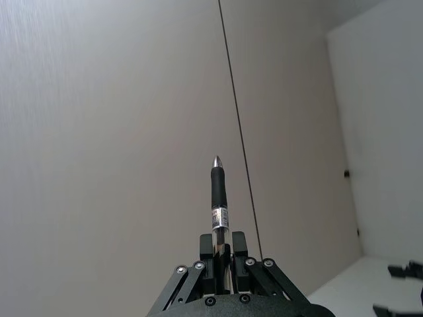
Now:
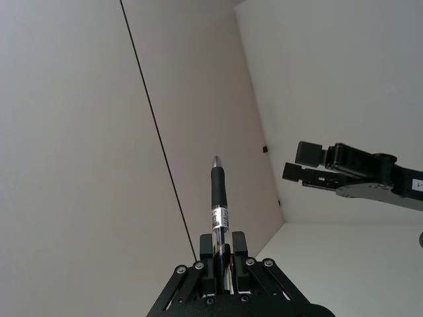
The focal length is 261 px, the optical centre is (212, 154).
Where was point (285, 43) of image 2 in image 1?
[378, 66]
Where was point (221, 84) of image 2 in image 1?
[306, 105]
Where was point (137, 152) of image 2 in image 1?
[223, 156]
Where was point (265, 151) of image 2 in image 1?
[346, 175]
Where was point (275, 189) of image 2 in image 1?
[355, 217]
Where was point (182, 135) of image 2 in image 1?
[263, 147]
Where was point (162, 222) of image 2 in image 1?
[236, 223]
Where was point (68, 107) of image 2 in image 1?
[174, 111]
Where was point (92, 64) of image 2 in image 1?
[196, 79]
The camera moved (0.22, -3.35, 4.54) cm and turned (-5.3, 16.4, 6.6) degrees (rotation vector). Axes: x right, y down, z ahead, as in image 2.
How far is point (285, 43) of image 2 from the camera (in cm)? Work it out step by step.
Match in image 1: (378, 66)
Lens distortion: small
Corrected for the turn = (378, 66) rotated by (5.3, -16.4, -6.6) degrees = (280, 38)
Disparity in x = 280 - 285 = -5 px, too small to triangulate
Depth by eye ≈ 67.2 cm
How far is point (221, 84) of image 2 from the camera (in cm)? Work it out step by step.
Match in image 1: (306, 105)
Lens distortion: small
Corrected for the turn = (306, 105) rotated by (5.3, -16.4, -6.6) degrees = (222, 77)
Disparity in y = 77 - 84 = -7 px, too small to triangulate
Depth by eye ≈ 67.4 cm
